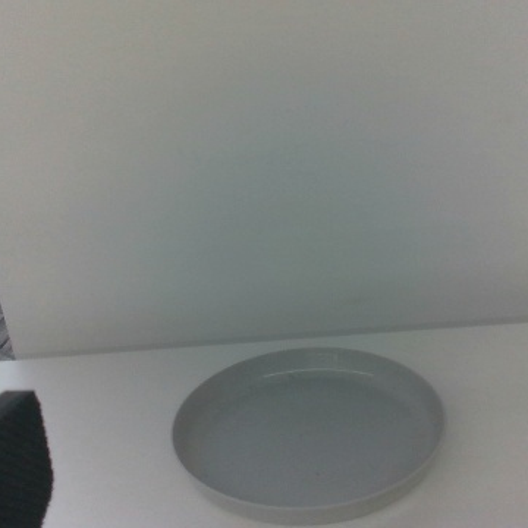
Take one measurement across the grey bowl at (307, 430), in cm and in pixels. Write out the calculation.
Actual size ≈ 18.1 cm
Opposite edges: (174, 442), (440, 430)
Size in the image = √((440 - 174)² + (442 - 430)²) = 266 px
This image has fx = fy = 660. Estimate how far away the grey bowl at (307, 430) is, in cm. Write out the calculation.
Depth = focal length · actual size / size in the image = 660 · 18.1 / 266 = 44.9 cm
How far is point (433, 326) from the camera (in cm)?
66.1
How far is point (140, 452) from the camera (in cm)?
45.8
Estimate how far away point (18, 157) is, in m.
0.58
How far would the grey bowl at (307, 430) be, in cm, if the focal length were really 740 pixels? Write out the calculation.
Depth = focal length · actual size / size in the image = 740 · 18.1 / 266 = 50.4 cm
